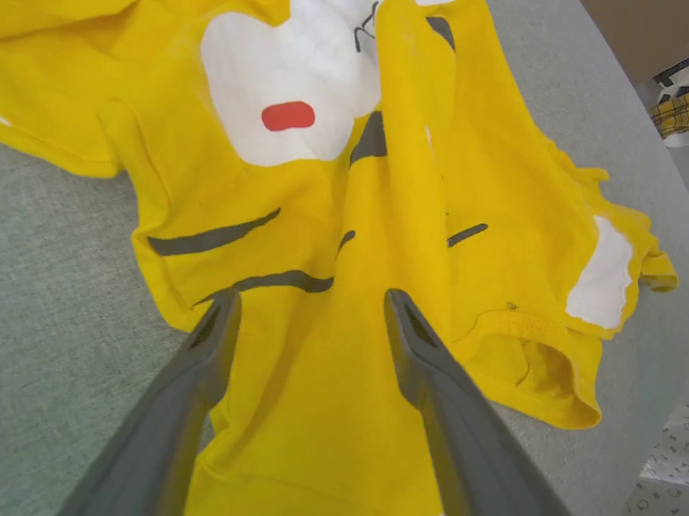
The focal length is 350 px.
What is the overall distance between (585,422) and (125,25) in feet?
1.00

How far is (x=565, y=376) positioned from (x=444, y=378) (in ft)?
0.53

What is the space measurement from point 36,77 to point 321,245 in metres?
0.13

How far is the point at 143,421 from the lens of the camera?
60 millimetres

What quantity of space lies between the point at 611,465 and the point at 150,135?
30.9cm

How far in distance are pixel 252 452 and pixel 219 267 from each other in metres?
0.07

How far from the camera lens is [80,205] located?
0.424 feet

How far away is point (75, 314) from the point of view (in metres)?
0.12

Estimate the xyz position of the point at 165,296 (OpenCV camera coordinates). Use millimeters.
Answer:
(-66, 14, 128)

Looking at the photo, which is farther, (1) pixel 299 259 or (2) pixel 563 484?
(2) pixel 563 484

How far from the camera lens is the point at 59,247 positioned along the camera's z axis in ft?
0.40

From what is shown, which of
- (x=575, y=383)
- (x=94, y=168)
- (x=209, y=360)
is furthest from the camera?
(x=575, y=383)

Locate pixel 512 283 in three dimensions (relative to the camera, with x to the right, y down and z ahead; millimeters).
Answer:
(87, 13, 190)

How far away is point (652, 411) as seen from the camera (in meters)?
0.26

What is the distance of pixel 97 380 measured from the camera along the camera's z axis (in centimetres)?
11.6

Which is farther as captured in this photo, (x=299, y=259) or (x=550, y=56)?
(x=550, y=56)

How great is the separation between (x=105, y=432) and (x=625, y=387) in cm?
29.2

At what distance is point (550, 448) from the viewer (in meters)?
0.20

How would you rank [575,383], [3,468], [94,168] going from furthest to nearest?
[575,383]
[94,168]
[3,468]

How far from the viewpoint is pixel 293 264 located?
14.9 cm

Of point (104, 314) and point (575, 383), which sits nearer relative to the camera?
point (104, 314)

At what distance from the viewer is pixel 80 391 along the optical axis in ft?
0.37

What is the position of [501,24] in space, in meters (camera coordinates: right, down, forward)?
(0.122, -0.182, 0.273)
